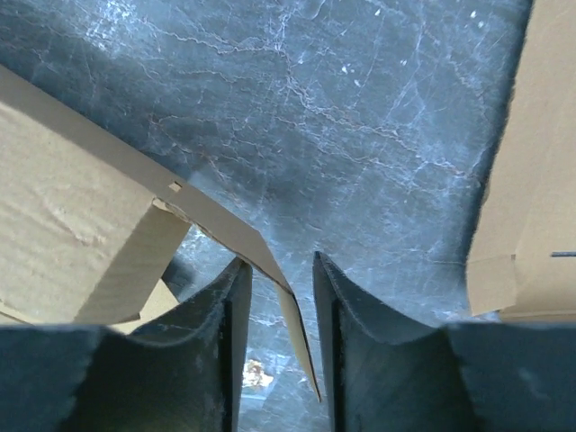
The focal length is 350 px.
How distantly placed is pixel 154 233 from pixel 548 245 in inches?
10.97

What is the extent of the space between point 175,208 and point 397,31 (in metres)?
0.160

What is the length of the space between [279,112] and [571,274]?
0.260 m

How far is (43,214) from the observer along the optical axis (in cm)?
10.1

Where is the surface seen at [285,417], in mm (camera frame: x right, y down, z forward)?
(-1, 170, 295)

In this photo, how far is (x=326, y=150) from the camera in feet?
0.700

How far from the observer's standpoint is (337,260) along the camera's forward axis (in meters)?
0.243

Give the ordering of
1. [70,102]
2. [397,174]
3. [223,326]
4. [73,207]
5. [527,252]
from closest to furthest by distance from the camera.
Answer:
[223,326] < [73,207] < [70,102] < [397,174] < [527,252]

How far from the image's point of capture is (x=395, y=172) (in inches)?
8.82

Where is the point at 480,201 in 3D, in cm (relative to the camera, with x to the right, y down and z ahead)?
(13.3, -1.1, 24.0)

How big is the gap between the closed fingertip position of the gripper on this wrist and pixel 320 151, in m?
0.089

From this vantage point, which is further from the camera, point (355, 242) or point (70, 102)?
point (355, 242)

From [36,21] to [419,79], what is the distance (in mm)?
204

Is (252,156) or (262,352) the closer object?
(262,352)

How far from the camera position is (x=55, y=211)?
0.102m

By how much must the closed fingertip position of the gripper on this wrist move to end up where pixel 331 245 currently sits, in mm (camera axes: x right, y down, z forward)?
(33, 1, 89)

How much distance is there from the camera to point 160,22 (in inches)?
6.98

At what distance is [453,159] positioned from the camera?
0.741ft

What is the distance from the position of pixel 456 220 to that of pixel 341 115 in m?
0.112

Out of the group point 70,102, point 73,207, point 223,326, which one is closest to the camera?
point 223,326

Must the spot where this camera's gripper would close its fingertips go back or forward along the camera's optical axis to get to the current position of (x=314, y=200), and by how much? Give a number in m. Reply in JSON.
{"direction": "forward", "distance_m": 0.075}

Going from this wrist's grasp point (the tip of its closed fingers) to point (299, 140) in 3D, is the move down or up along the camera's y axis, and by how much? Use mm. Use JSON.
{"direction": "up", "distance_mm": 63}

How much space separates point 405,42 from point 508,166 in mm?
102

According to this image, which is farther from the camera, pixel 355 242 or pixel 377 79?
pixel 355 242

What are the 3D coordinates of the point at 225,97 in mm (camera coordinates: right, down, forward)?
(-34, -66, 195)

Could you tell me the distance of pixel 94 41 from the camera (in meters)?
0.177

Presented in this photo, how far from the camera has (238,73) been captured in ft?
0.627
